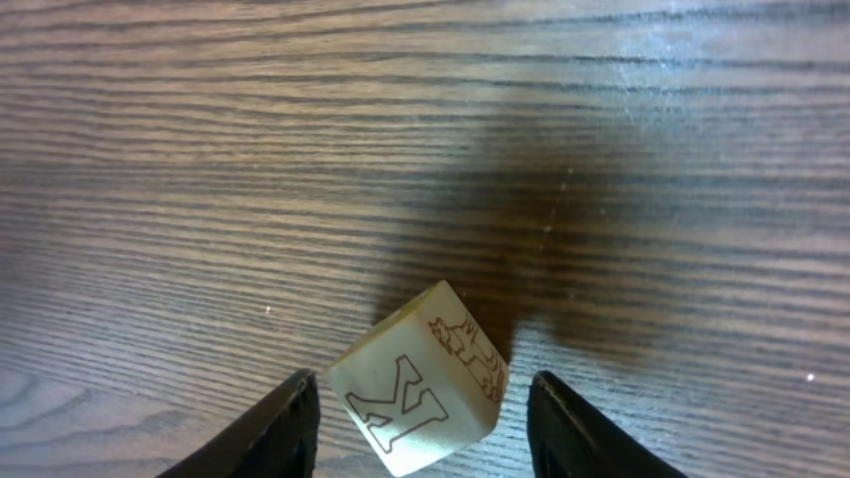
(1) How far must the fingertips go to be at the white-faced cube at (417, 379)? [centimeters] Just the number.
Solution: 0.6
